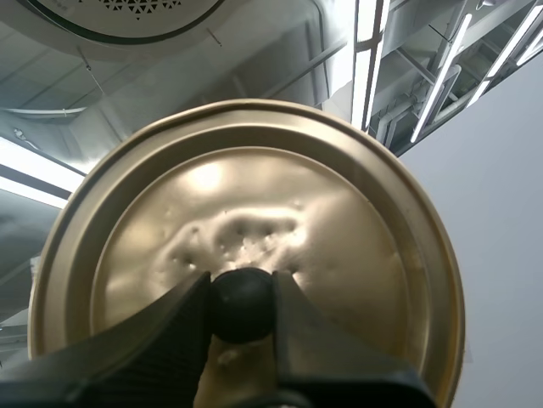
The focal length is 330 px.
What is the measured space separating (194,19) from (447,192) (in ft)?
1.96

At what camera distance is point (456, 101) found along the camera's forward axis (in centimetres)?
326.3

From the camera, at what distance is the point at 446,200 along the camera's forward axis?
71.0cm

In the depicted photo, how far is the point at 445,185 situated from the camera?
724 mm

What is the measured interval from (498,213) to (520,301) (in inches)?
6.48

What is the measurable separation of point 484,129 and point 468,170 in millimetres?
102

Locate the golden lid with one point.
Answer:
(254, 205)

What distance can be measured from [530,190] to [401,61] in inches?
93.14

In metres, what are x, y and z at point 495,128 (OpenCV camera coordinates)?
(0.474, -0.152, 0.705)

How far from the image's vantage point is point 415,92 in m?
3.11

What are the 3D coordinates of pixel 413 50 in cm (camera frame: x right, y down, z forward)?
(106.9, -115.2, 254.7)

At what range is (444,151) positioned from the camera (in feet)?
2.50

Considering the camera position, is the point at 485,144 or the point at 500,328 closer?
the point at 500,328

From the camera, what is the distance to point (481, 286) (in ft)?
2.00

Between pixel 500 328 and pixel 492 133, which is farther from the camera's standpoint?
pixel 492 133

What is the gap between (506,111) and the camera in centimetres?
70.8

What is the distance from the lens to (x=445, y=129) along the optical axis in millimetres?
779
